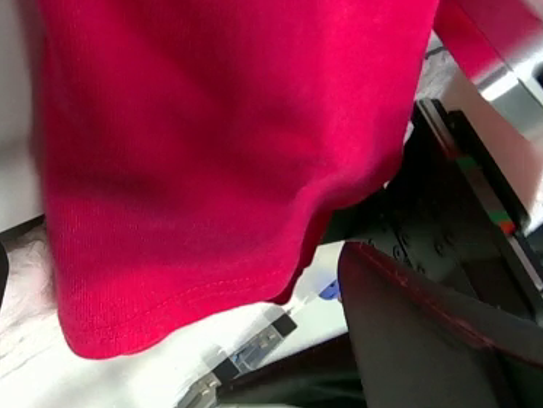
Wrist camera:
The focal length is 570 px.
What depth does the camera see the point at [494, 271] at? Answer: About 0.186 metres
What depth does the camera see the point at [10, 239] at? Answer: About 0.145 metres
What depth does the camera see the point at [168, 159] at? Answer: About 0.129 metres
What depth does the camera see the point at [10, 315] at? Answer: About 0.173 metres
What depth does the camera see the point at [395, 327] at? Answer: About 0.115 metres
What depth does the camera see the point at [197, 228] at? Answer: About 0.155 metres
